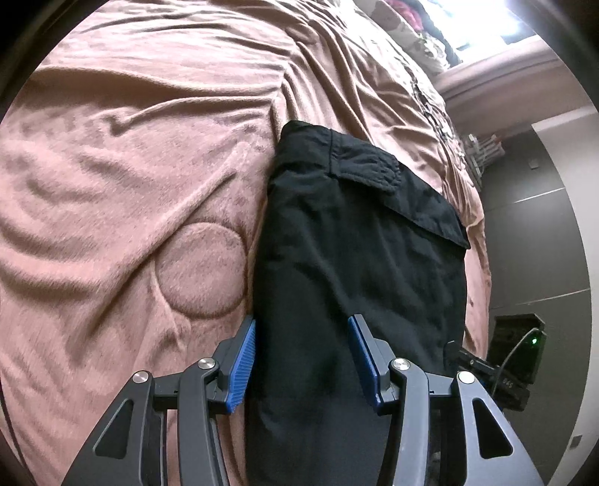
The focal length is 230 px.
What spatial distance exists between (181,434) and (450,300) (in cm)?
22.3

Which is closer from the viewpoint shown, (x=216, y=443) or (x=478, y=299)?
(x=216, y=443)

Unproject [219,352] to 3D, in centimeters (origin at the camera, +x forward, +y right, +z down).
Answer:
(8.5, -3.3, 3.8)

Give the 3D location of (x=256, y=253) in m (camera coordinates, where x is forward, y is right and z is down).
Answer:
(0.124, -0.024, -0.003)

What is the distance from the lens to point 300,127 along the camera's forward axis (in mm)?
143

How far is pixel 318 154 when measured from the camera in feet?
0.452

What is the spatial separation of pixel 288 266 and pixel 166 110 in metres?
0.132

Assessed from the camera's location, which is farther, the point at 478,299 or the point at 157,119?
the point at 478,299

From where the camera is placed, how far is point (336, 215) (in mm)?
135

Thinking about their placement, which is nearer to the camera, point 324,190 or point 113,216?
point 113,216

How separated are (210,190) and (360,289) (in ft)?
0.349

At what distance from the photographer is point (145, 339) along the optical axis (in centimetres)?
8.8

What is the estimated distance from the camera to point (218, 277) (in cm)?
11.8

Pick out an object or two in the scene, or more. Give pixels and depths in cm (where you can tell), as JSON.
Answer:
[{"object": "pink blanket", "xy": [149, 148], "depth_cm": 10.3}, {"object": "green light", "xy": [534, 341]}]

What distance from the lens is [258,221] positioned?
138 mm

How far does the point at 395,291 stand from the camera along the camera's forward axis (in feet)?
0.491

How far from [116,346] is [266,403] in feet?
0.261

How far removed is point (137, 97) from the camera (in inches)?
3.72
